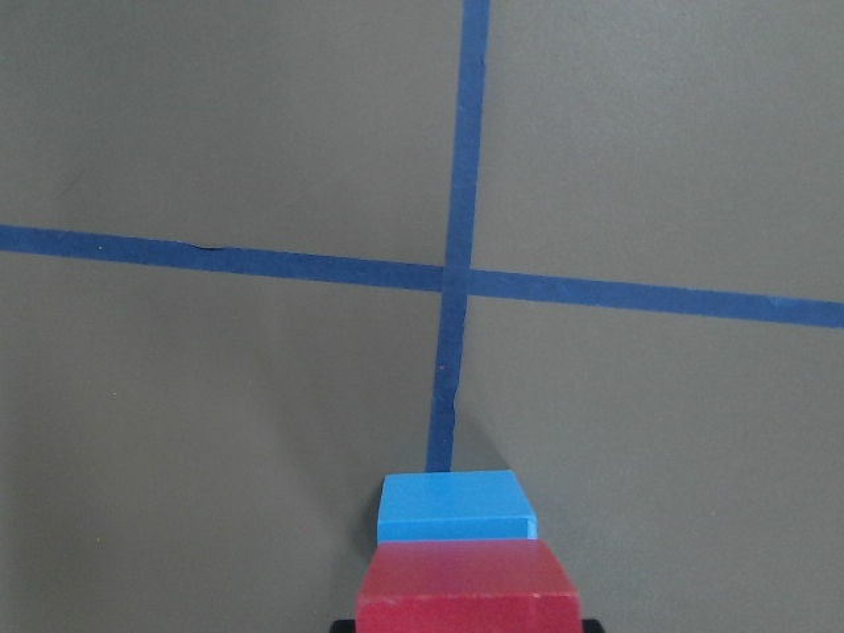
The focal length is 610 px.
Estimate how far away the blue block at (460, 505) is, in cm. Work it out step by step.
Actual span ~ 4.9 cm
Opposite edges: (379, 508), (530, 504)
Apparent span = sqrt((530 - 379)**2 + (508 - 504)**2) = 151 px
Depth = focal length * actual span / apparent span = 610 * 4.9 / 151 = 19.8 cm
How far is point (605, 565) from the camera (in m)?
0.242
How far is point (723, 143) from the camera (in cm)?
23.3
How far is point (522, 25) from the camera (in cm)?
23.1
